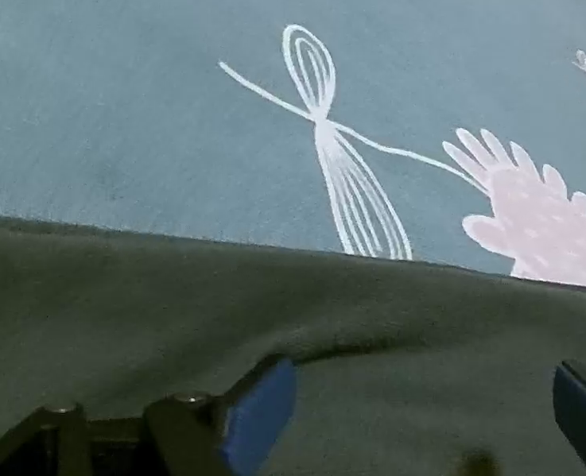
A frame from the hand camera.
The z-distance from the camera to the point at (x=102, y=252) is 14.6 cm.
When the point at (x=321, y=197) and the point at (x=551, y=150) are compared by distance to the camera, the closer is the point at (x=321, y=197).
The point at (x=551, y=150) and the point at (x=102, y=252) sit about 30.2 cm from each other.
